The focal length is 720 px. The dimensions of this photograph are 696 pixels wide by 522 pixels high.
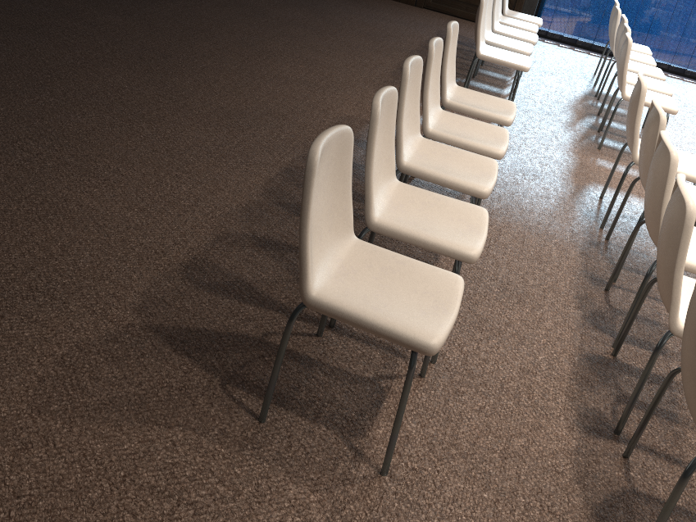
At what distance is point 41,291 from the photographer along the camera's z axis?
269 centimetres

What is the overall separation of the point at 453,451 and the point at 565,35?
319 inches

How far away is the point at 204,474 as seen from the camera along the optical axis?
85.6 inches

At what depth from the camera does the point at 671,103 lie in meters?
5.51

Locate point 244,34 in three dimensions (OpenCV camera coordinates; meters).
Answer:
(-0.94, -2.03, 6.29)

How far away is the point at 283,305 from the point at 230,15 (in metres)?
4.71

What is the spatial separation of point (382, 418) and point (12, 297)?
1.36 m

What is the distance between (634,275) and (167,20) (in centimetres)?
446

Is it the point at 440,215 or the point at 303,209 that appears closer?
the point at 303,209

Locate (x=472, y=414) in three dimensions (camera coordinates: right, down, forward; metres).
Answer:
(0.44, 0.53, 2.63)

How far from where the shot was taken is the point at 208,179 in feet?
12.2

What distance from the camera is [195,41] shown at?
5787 mm

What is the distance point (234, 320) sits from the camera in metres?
2.79

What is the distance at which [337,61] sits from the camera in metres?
6.19

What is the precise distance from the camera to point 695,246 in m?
3.16

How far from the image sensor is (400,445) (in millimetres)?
2428

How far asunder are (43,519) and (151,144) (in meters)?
2.36

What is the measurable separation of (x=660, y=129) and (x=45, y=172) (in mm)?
2941

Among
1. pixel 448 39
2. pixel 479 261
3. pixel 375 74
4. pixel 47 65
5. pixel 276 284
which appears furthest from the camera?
pixel 375 74

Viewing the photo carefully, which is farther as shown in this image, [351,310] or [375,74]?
[375,74]

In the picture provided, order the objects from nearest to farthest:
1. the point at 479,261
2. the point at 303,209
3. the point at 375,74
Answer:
the point at 303,209
the point at 479,261
the point at 375,74

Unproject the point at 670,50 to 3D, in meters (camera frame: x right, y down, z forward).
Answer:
(4.22, -2.72, 8.97)

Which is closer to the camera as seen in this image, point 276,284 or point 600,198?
point 276,284
